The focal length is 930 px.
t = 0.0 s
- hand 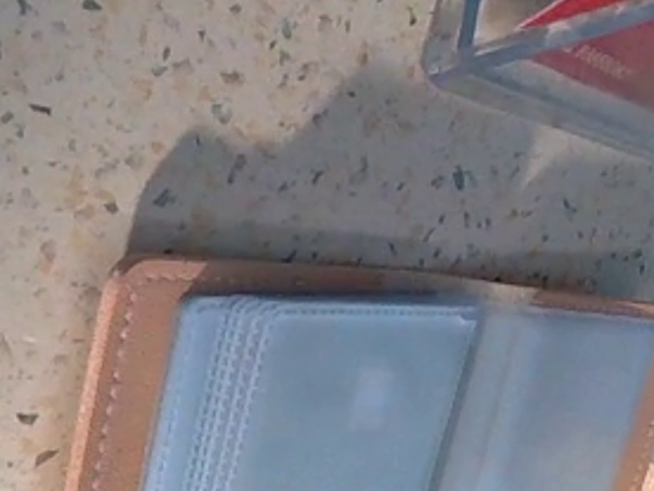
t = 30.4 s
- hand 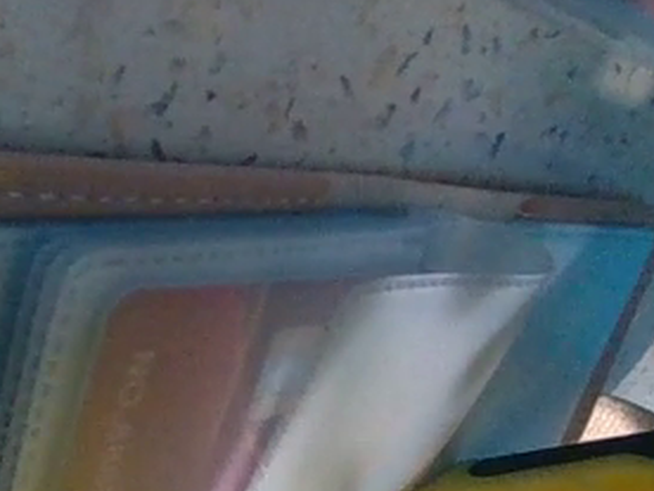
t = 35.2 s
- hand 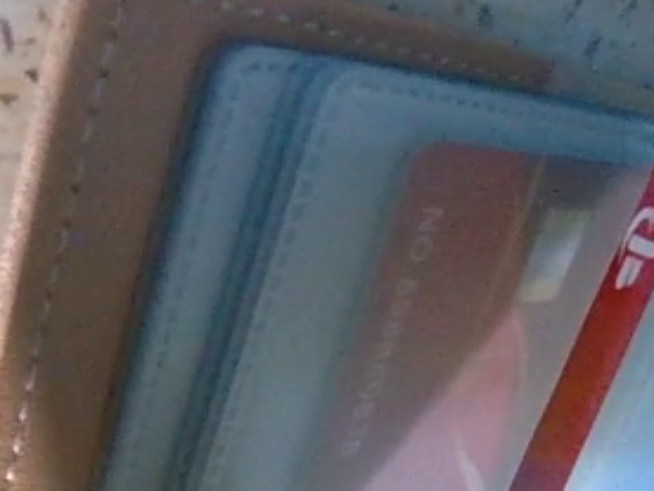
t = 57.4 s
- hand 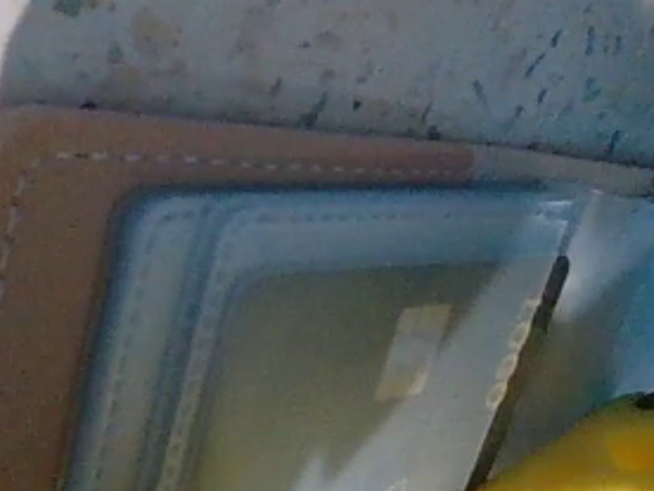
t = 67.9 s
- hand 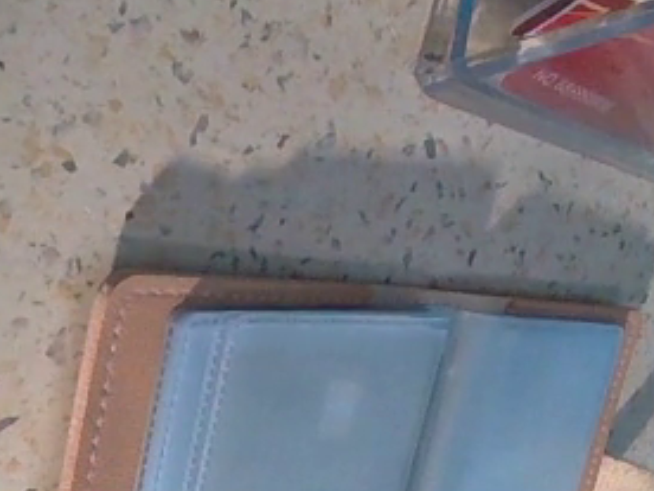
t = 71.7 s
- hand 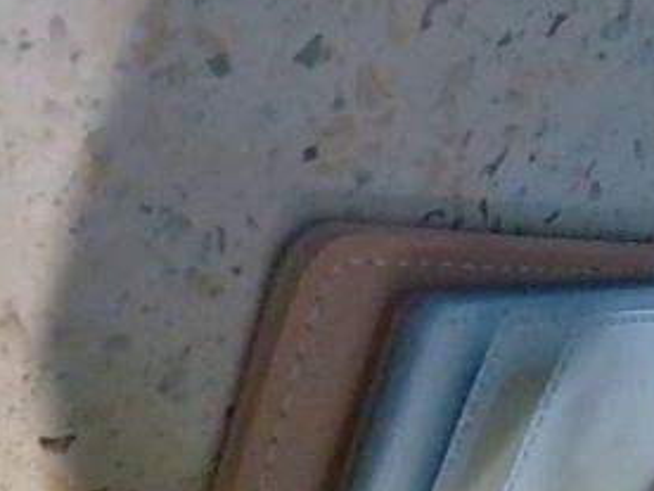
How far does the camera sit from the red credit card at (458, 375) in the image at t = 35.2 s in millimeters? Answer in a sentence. The depth is 105 mm.
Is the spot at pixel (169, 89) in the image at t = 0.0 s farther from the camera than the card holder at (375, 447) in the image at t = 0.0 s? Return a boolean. false
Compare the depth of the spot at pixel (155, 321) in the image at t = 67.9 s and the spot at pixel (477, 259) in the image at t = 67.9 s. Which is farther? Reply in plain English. Farther: the spot at pixel (477, 259) in the image at t = 67.9 s
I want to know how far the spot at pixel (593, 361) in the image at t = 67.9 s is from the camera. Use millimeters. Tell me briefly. 223 mm.
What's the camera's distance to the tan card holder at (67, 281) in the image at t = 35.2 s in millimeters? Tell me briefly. About 72 mm.
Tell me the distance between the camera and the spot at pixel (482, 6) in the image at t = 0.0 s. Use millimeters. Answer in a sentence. The depth is 174 mm.
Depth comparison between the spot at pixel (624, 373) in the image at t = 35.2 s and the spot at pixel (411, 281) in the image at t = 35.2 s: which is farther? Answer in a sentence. My answer is the spot at pixel (624, 373) in the image at t = 35.2 s.
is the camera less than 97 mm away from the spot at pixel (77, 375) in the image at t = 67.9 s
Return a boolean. false
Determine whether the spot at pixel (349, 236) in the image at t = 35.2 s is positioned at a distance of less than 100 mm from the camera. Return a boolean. true
